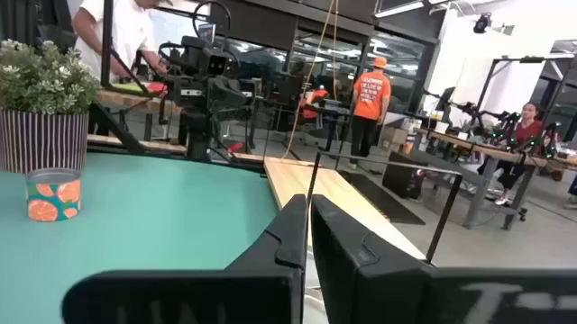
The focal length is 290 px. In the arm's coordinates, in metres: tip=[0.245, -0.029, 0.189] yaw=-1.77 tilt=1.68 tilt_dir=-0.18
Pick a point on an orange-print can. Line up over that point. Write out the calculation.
Orange-print can: at (54, 195)
Spot straight below the gripper: below the picture
Gap right in the picture: about -0.290 m
Gap up in the picture: about 0.258 m
Picture right, in the arm's axes = (cos(yaw), sin(yaw)) = (cos(-1.77), sin(-1.77)) = (-0.198, -0.980)
Picture up, in the arm's axes = (-sin(yaw), cos(yaw)) = (0.980, -0.198)
Move = gap right * picture right + gap up * picture up = -0.290 * (-0.198, -0.980) + 0.258 * (0.980, -0.198) = (0.310, 0.233) m
Target = tip + move = (0.245, -0.029) + (0.310, 0.233) = (0.555, 0.204) m
Distance to move = sqrt(0.310^2 + 0.233^2) = 0.388 m
Lined up before moving (within 0.02 m)? 0.388 >= 0.02, so no
